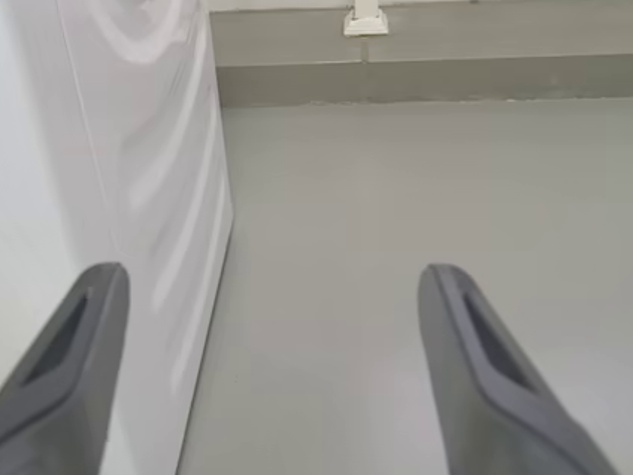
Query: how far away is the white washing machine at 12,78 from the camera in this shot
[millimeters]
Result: 336 millimeters
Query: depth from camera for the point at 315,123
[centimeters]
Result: 117.8 centimeters
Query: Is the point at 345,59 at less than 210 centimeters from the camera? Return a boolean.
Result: true
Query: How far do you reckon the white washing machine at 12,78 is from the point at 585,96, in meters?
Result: 1.042 meters
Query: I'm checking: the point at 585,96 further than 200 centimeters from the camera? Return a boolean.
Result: false
